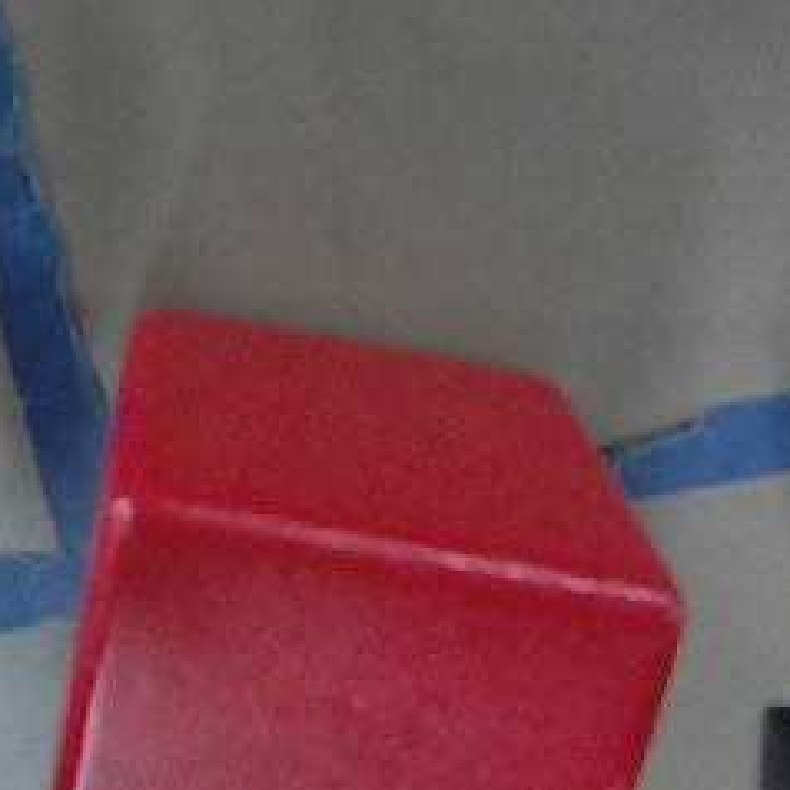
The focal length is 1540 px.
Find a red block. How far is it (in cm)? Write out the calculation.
Position in the image: (346, 685)
Endpoints: (76, 641), (648, 741)
Size in the image = sqrt((648 - 76)^2 + (741 - 641)^2) = 581 px
Physical size ≈ 4.9 cm
Depth = focal length * physical size / size in the image = 1540 * 4.9 / 581 = 13.0 cm
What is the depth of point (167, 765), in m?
0.132
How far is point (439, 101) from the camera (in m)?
0.166
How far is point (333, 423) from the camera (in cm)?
15.0
